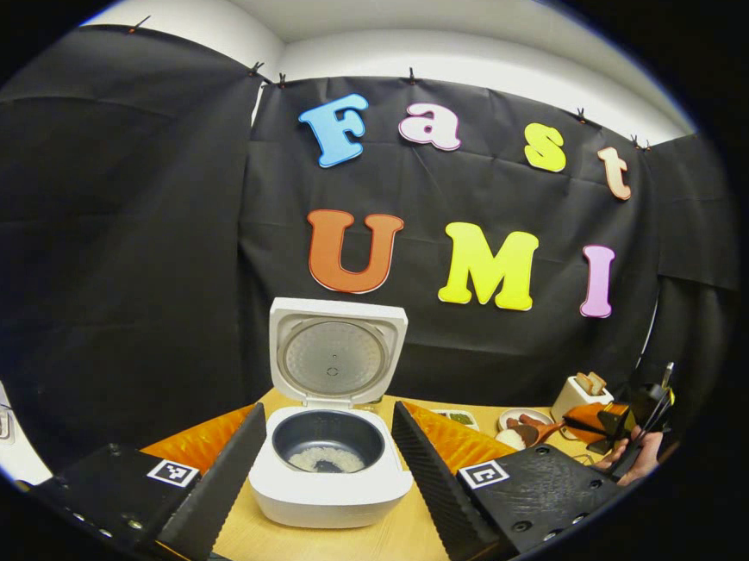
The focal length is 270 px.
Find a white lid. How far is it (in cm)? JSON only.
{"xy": [335, 339], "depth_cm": 44.2}
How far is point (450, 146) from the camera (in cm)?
75.3
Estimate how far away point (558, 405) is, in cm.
56.6
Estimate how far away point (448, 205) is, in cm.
78.5
